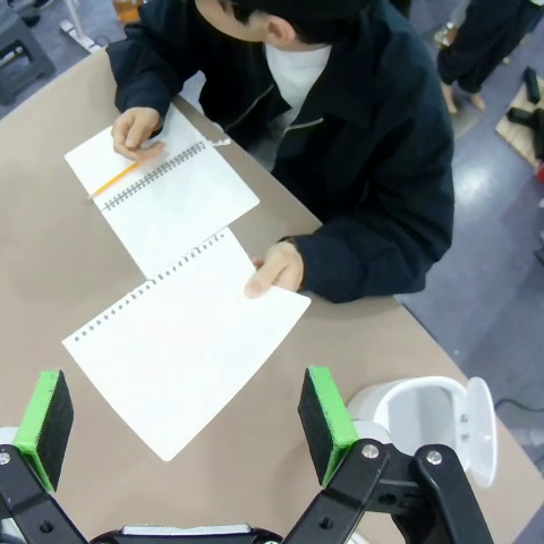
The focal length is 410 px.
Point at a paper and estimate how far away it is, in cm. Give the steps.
Location: (169, 354)
Edges: (112, 406), (252, 265)
Size in pixels = √((252 − 112)² + (406 − 265)²) = 199 px
Physical size ≈ 28.6 cm
Distance from the camera = focal length × physical size ÷ size in pixels = 410 × 28.6 ÷ 199 = 58.9 cm
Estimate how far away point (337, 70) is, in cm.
46.5
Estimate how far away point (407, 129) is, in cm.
46.7
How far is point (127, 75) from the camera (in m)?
0.652
